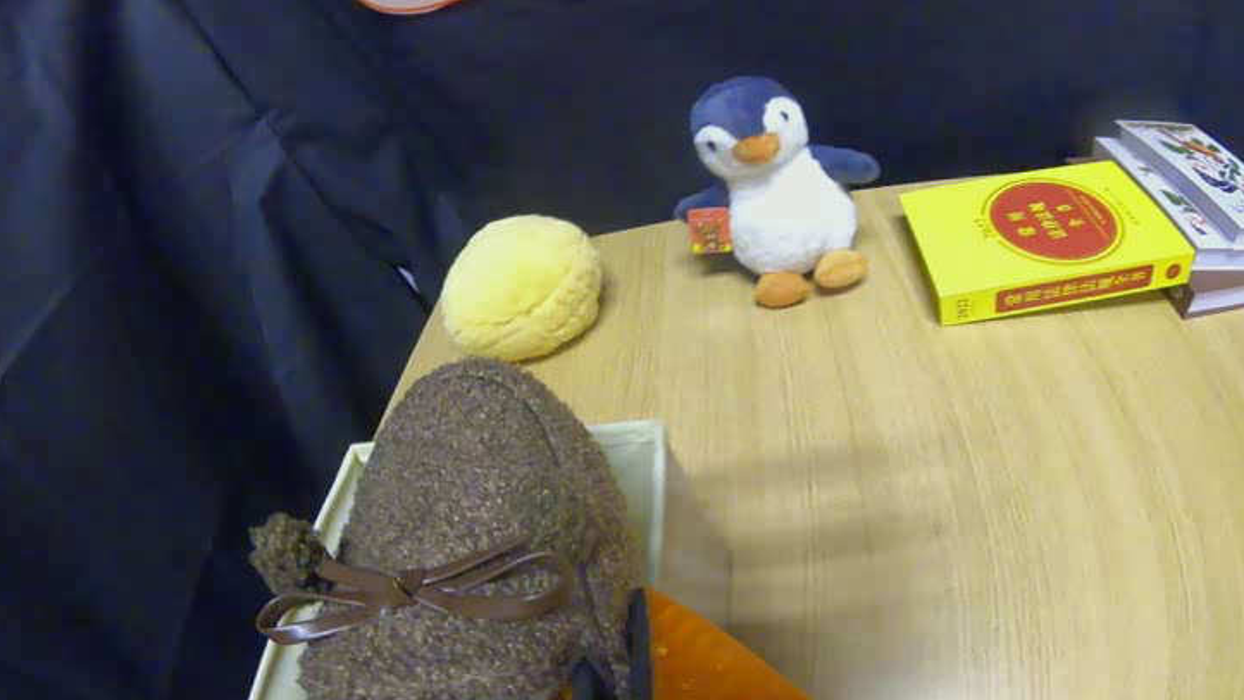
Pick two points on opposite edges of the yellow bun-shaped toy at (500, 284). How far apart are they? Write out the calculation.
Physical span ~ 14.6 cm
Edges: (446, 276), (599, 300)
Span in pixels = sqrt((599 - 446)**2 + (300 - 276)**2) = 155 px
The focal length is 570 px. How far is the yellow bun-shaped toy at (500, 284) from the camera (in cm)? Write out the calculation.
Depth = focal length * physical span / span in pixels = 570 * 14.6 / 155 = 53.7 cm
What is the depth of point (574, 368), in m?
0.527
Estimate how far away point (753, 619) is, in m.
0.315
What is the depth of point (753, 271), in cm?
51.1
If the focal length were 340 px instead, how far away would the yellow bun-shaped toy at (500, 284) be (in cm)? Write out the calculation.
Depth = focal length * physical span / span in pixels = 340 * 14.6 / 155 = 32.0 cm
